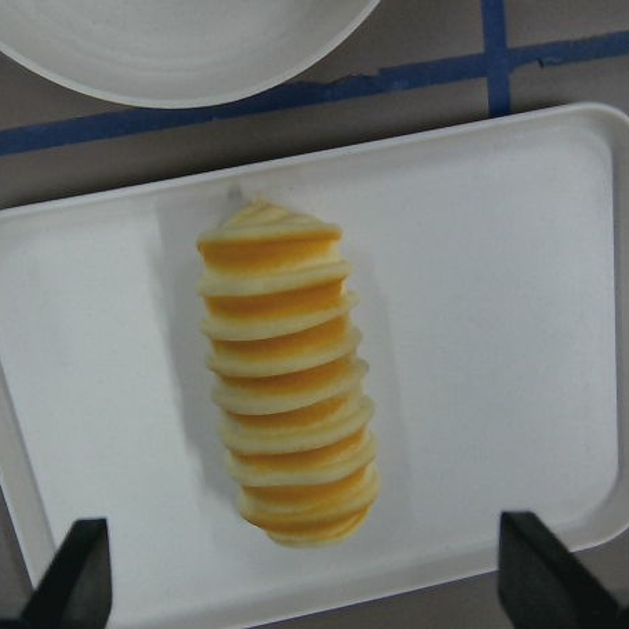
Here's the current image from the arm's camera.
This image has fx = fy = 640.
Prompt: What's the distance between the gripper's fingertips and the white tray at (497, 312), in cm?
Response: 18.0

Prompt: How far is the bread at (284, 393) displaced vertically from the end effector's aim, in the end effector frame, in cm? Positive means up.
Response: 0.9

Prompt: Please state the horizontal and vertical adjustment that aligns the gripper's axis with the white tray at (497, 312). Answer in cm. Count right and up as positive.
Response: [10.2, 3.5]

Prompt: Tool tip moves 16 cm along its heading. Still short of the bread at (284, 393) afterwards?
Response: No

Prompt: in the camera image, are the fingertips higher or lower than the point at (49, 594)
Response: Higher

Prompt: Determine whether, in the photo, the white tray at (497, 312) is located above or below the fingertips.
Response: Above

